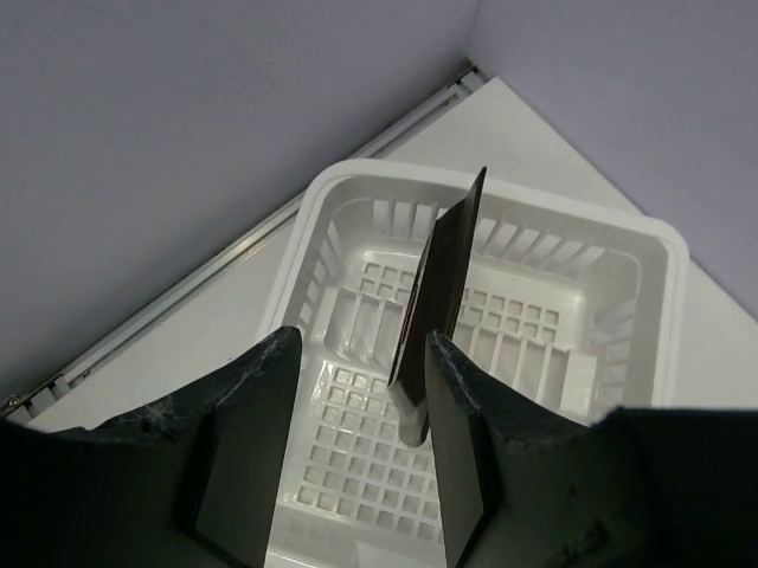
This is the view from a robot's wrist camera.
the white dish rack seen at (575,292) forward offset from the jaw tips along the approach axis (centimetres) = 23
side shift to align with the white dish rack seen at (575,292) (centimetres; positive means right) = 21
